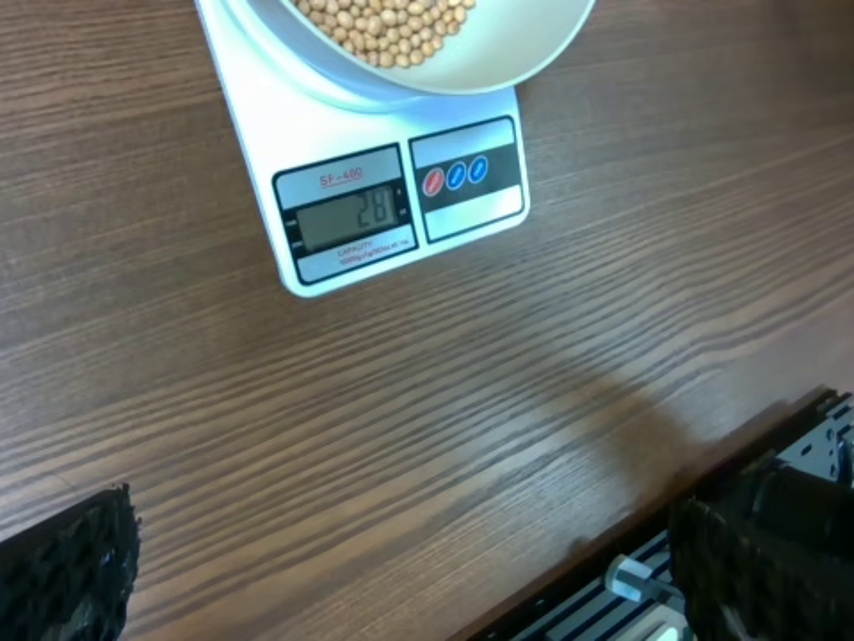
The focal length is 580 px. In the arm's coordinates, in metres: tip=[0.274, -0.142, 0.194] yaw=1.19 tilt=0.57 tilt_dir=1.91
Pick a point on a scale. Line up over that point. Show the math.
Scale: pixel (386, 168)
Spot straight below the gripper: (229, 352)
Offset right in the image ≈ 0.074 m
Offset up in the image ≈ 0.092 m
Image right, in the arm's axes = (cos(yaw), sin(yaw)) = (cos(1.19), sin(1.19)) = (0.372, 0.928)
Image up, in the arm's axes = (-sin(yaw), cos(yaw)) = (-0.928, 0.372)
Move = offset right × image right + offset up × image up = 0.074 × (0.372, 0.928) + 0.092 × (-0.928, 0.372) = (-0.058, 0.103) m
Target = tip + move = (0.274, -0.142) + (-0.058, 0.103) = (0.216, -0.039) m
Distance to move = √((-0.058)² + 0.103²) = 0.118 m
Lined up before moving (within 0.02 m)? 0.118 ≥ 0.02, so no
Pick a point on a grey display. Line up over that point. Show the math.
Grey display: pixel (354, 214)
Spot straight below the gripper: (229, 352)
Offset right in the image ≈ 0.059 m
Offset up in the image ≈ 0.069 m
Image right, in the arm's axes = (cos(yaw), sin(yaw)) = (cos(1.19), sin(1.19)) = (0.372, 0.928)
Image up, in the arm's axes = (-sin(yaw), cos(yaw)) = (-0.928, 0.372)
Move = offset right × image right + offset up × image up = 0.059 × (0.372, 0.928) + 0.069 × (-0.928, 0.372) = (-0.042, 0.080) m
Target = tip + move = (0.274, -0.142) + (-0.042, 0.080) = (0.232, -0.062) m
Distance to move = √((-0.042)² + 0.080²) = 0.090 m
Lined up before moving (within 0.02 m)? 0.090 ≥ 0.02, so no
